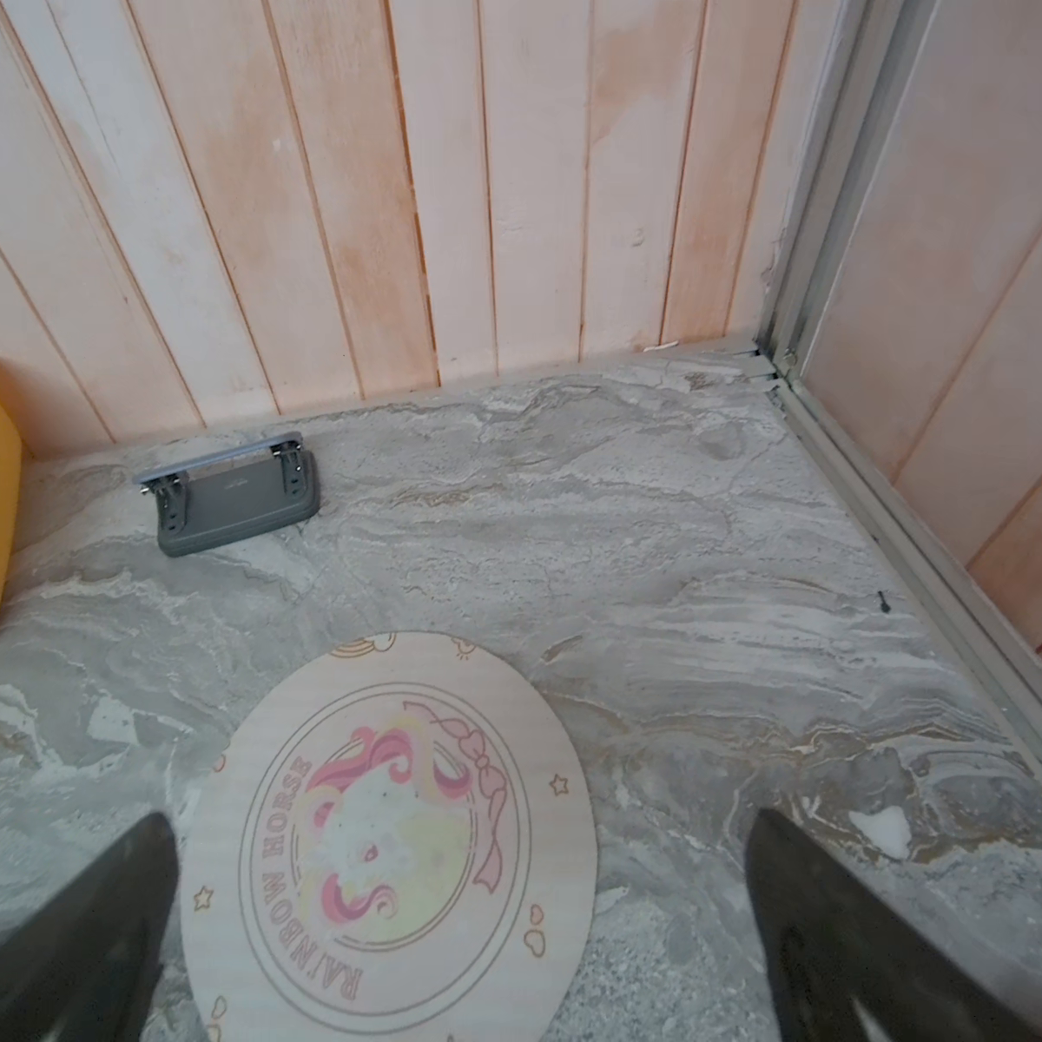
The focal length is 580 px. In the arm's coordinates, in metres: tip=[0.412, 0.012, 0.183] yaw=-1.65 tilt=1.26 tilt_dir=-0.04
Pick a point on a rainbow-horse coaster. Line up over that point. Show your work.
Rainbow-horse coaster: at (387, 839)
Going straight down, the gripper lands at: (531, 1015)
Error right in the image: about -0.060 m
Error up in the image: about 0.058 m
Image right, in the arm's axes = (cos(yaw), sin(yaw)) = (cos(-1.65), sin(-1.65)) = (-0.079, -0.997)
Image up, in the arm's axes = (-sin(yaw), cos(yaw)) = (0.997, -0.079)
Move = error right * image right + error up * image up = -0.060 * (-0.079, -0.997) + 0.058 * (0.997, -0.079) = (0.063, 0.055) m
Target = tip + move = (0.412, 0.012) + (0.063, 0.055) = (0.475, 0.067) m
Length of the move = sqrt(0.063^2 + 0.055^2) = 0.084 m
Lined up before moving (within 0.02 m)? 0.084 >= 0.02, so no
